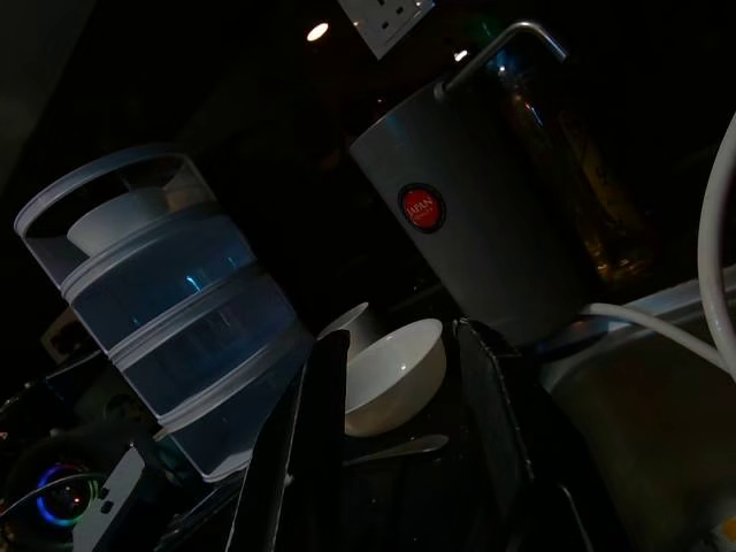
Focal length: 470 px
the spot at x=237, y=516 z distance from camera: 6.3 centimeters
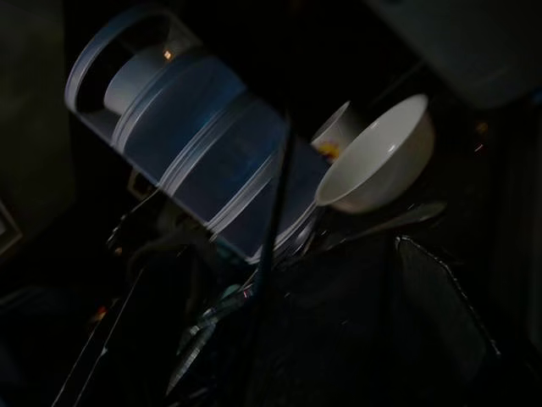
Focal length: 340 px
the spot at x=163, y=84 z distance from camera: 53.2 centimeters
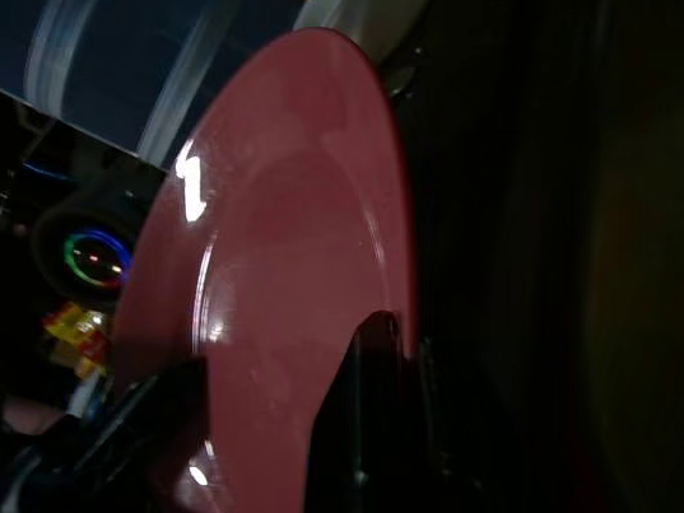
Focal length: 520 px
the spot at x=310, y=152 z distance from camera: 18.0 centimeters
